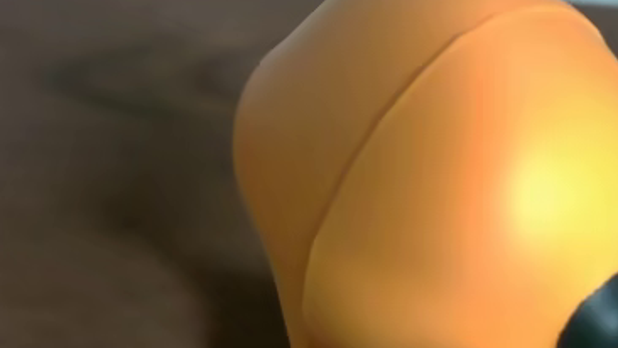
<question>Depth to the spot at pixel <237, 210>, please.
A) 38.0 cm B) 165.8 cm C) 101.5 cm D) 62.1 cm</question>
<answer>A</answer>
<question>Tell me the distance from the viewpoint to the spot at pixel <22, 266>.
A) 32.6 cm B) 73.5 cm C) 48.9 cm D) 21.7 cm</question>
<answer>A</answer>
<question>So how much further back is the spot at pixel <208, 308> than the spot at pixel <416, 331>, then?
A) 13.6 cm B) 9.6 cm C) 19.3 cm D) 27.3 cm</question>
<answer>D</answer>
